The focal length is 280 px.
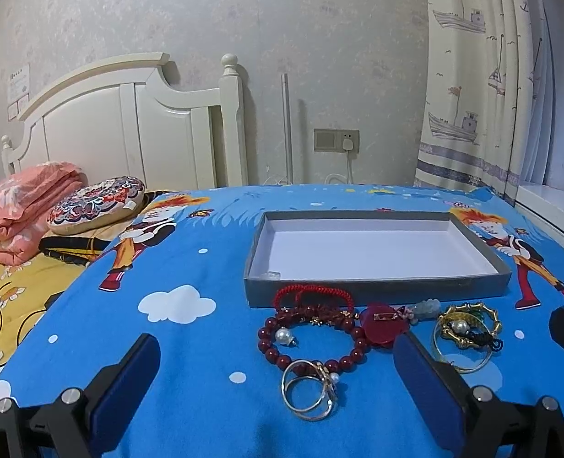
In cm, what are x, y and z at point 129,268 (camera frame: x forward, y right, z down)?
(34.1, -20.7, 4.9)

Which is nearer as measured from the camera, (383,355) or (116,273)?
(383,355)

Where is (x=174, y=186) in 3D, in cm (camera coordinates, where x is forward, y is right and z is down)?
(112.5, -45.2, -18.6)

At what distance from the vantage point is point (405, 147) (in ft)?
3.385

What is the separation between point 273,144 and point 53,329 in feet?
3.212

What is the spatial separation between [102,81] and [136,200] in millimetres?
664

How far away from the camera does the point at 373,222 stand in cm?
39.9

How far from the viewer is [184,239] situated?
1.357 ft

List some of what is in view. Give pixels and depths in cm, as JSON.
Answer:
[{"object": "blue cloth", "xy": [196, 413], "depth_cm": 15.7}]

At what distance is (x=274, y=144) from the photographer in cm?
107.2

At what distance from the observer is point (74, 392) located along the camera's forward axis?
56mm

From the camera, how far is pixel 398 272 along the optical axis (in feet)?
0.998

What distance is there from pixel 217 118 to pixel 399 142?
0.715 metres

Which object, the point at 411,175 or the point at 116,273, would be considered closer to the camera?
the point at 116,273

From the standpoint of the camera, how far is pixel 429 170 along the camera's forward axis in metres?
0.780

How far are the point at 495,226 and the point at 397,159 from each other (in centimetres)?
68.8

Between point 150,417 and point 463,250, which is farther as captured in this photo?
point 463,250

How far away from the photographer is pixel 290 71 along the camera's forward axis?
952mm
